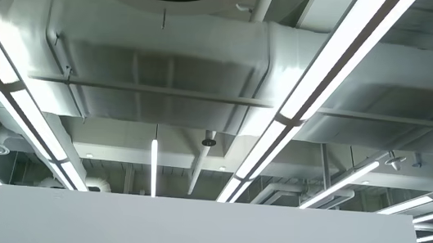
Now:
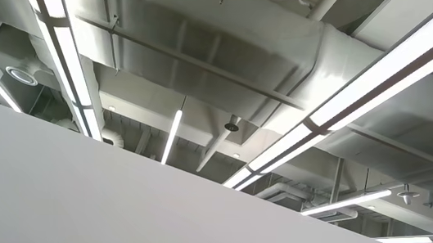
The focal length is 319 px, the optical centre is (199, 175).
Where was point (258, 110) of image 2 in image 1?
[229, 120]
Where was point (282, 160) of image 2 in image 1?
[267, 161]
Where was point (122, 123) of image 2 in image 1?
[104, 168]
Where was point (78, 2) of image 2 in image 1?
[28, 63]
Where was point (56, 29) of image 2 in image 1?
[12, 93]
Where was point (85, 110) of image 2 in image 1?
[63, 164]
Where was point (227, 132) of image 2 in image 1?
[207, 148]
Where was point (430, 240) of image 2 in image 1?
[430, 199]
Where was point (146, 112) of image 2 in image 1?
[124, 150]
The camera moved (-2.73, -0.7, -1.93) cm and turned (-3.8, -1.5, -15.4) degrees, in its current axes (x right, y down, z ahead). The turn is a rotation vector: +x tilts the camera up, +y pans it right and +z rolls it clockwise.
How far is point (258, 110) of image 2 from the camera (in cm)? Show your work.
Same point in image 1: (229, 120)
Lens distortion: small
With the camera's turn undone = (229, 120) rotated by (3.8, 1.5, 15.4) degrees = (254, 109)
Shift in x = 254 - 258 = -4 px, too small to triangulate
Depth by eye ≈ 252.6 cm
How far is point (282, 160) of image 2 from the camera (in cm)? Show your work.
Same point in image 1: (267, 161)
Lens distortion: small
With the camera's turn undone = (267, 161) rotated by (3.8, 1.5, 15.4) degrees = (280, 160)
Shift in x = 280 - 282 = -2 px, too small to triangulate
Depth by eye ≈ 284.8 cm
